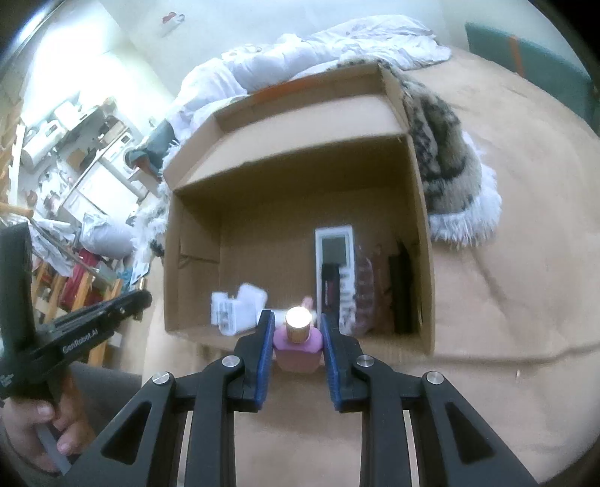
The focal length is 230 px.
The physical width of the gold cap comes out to 0.4 in.
